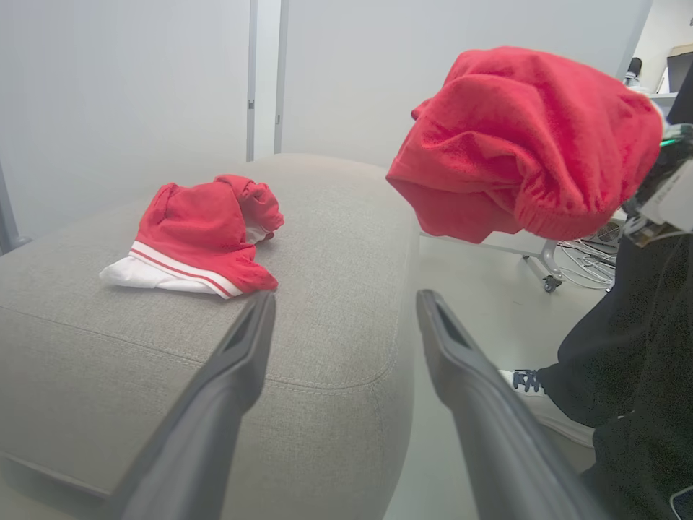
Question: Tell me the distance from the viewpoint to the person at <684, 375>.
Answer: Roughly 37.6 centimetres from the viewpoint.

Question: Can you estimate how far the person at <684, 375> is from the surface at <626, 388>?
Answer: Straight line: 21.3 centimetres.

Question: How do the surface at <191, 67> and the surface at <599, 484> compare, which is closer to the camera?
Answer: The surface at <599, 484> is closer to the camera.

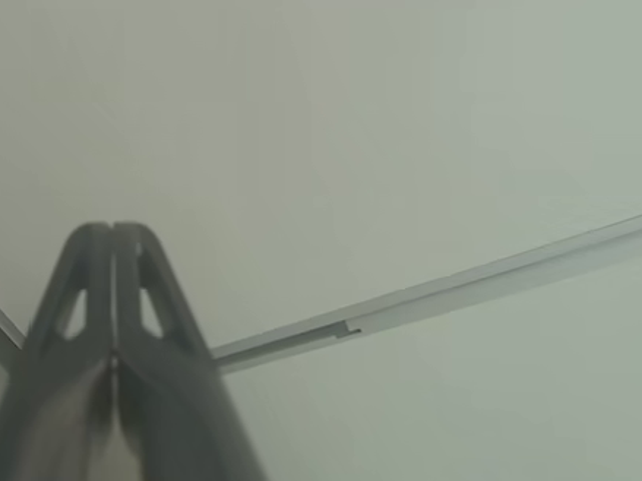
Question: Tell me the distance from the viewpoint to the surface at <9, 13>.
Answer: Roughly 62.8 centimetres from the viewpoint.

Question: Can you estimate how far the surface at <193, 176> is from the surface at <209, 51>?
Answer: Straight line: 16.7 centimetres.

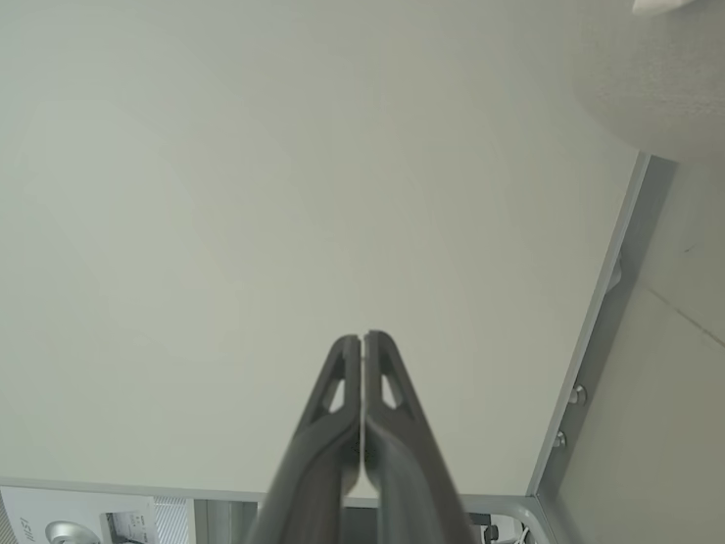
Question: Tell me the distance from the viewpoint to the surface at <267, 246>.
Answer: Roughly 70.8 centimetres from the viewpoint.

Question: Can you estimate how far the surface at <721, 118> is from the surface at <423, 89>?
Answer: Straight line: 45.7 centimetres.

